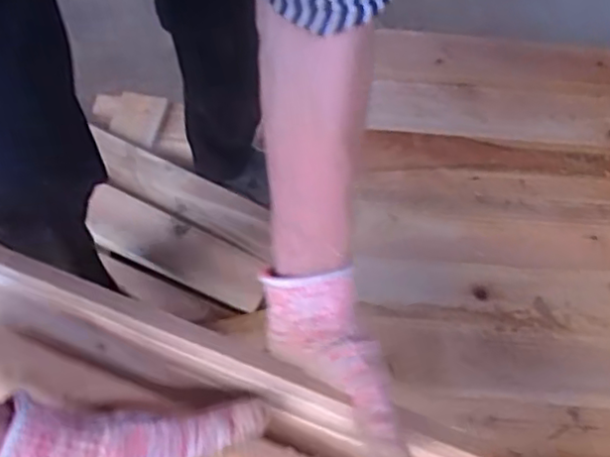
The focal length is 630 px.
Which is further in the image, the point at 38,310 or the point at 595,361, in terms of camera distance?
the point at 595,361

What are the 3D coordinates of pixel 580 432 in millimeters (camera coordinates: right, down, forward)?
(281, 209, 610)

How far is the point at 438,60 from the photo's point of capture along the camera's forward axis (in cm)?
83.6

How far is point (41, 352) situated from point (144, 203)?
61.4 cm

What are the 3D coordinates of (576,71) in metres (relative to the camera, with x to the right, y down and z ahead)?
(0.369, -0.214, 0.817)

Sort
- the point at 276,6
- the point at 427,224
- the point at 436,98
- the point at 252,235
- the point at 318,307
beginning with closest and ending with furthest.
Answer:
the point at 276,6 < the point at 318,307 < the point at 427,224 < the point at 436,98 < the point at 252,235

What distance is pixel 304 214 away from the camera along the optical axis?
1.368ft

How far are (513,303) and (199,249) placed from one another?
529 millimetres

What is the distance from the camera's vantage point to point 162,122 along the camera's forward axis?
1189 mm

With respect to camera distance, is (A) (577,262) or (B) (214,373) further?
(A) (577,262)

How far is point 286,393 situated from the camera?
44.1 cm

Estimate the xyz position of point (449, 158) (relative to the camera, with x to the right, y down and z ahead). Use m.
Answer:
(0.180, -0.087, 0.768)

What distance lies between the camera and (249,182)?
105.5 centimetres

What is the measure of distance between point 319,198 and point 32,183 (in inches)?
9.14

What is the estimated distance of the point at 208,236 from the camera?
1.045 m

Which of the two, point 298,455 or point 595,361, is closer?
point 298,455

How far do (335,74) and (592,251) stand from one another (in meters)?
0.458

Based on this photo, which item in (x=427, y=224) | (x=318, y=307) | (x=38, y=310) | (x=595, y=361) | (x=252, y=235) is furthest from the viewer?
(x=252, y=235)

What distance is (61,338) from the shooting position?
1.579 feet

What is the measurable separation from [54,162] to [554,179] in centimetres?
53.6

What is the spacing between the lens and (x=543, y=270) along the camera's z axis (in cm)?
69.4

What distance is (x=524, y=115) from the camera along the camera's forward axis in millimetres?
790

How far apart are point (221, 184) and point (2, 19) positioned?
23.64 inches
